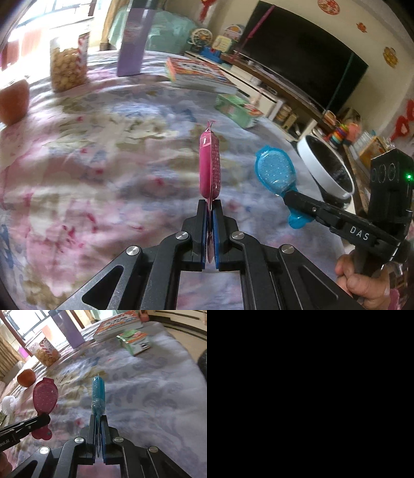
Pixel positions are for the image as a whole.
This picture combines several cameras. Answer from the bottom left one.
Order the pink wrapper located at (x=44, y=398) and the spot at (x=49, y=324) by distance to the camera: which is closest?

pink wrapper located at (x=44, y=398)

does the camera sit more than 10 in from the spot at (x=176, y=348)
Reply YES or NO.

NO

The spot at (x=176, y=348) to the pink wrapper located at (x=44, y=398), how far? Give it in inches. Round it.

9

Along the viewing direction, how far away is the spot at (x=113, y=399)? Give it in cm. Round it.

15

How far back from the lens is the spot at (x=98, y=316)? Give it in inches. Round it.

61

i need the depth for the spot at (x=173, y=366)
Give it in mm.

131

